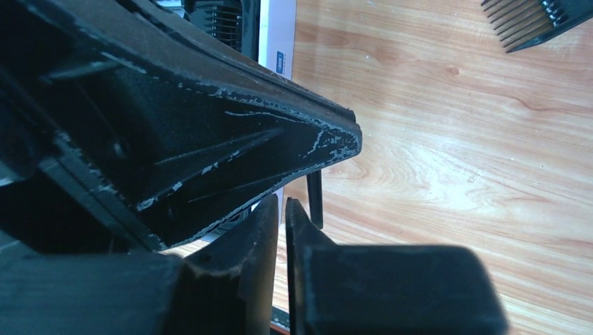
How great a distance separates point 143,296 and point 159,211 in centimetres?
5.8

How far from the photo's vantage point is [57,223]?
76 millimetres

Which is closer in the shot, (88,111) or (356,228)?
(88,111)

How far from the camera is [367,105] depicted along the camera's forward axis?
0.802 feet

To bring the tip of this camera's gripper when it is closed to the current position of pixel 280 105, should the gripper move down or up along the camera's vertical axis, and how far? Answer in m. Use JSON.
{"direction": "up", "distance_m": 0.036}

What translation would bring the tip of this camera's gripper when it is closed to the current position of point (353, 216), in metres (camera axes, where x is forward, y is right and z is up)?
(0.117, 0.059, -0.027)

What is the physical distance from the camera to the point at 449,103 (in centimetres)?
22.5

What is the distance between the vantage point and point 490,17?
20.7 centimetres

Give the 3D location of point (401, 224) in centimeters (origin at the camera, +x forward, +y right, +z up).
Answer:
(25.4, 9.2, -5.0)

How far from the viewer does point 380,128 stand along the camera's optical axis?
0.24 metres

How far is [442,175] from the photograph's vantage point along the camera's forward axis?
23.7 centimetres

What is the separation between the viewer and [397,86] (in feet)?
0.77

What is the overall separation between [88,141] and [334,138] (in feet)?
0.24

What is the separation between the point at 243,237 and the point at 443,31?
0.21m

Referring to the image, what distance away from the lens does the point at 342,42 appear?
241 millimetres

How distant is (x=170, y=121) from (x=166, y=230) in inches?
1.49

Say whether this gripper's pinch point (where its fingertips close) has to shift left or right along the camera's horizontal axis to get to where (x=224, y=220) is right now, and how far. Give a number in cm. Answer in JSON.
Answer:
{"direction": "left", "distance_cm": 1.9}

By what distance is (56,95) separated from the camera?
61 millimetres

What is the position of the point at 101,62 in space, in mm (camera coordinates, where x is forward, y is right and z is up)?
(61, -40, 21)

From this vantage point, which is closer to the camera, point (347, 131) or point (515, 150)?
point (347, 131)

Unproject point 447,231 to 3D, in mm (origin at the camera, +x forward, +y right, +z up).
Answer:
(243, 126, -54)

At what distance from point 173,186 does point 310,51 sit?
0.20 m

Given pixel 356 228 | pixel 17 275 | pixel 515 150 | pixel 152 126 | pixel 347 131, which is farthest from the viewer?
pixel 356 228

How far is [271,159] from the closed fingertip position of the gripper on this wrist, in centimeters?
4.8

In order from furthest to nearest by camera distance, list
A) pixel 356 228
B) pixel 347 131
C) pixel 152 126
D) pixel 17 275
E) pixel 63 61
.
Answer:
pixel 356 228
pixel 347 131
pixel 152 126
pixel 63 61
pixel 17 275

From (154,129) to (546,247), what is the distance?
10.92 inches

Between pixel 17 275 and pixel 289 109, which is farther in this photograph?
pixel 289 109
